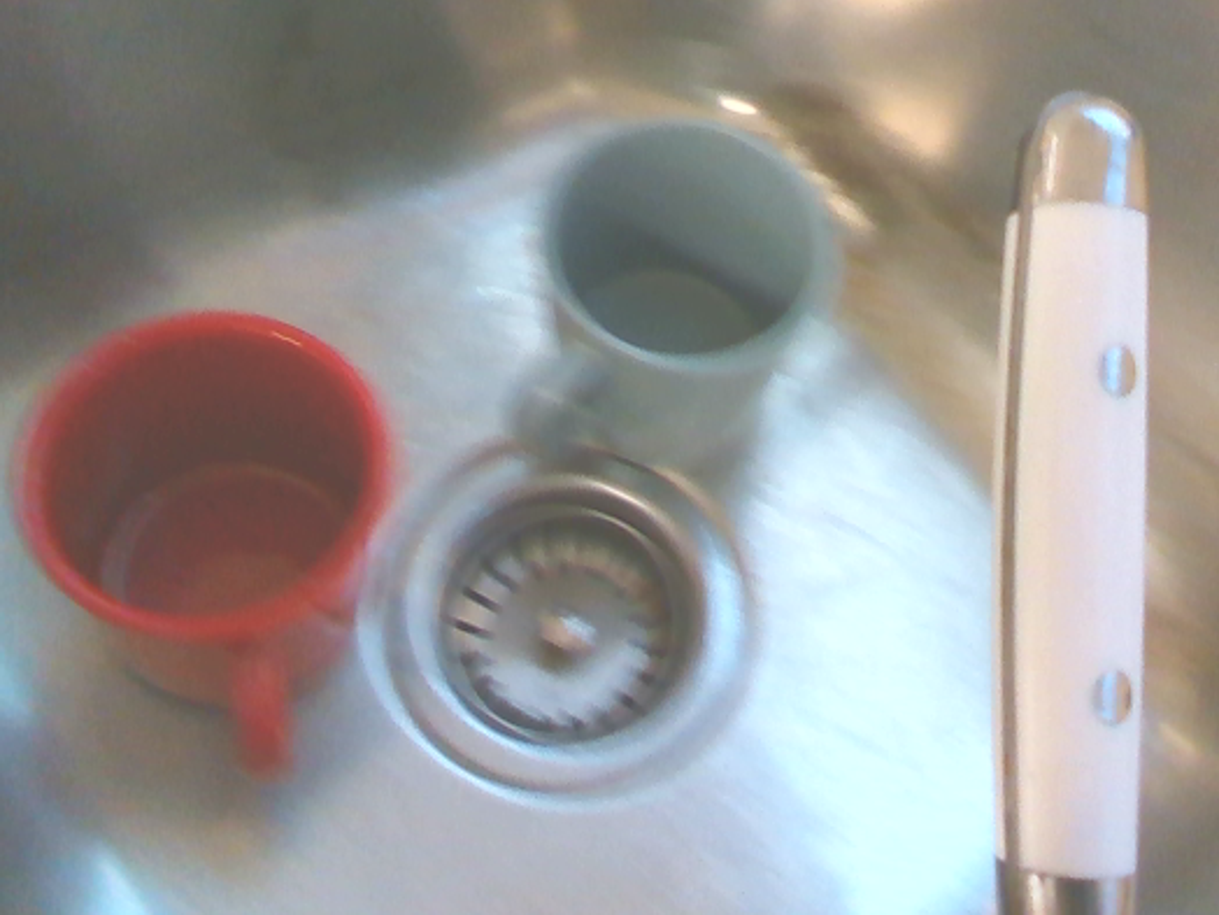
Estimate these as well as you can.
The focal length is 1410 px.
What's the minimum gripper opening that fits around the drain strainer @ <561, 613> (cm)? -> 11.8 centimetres.
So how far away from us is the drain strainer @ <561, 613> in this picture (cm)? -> 46.3 centimetres.
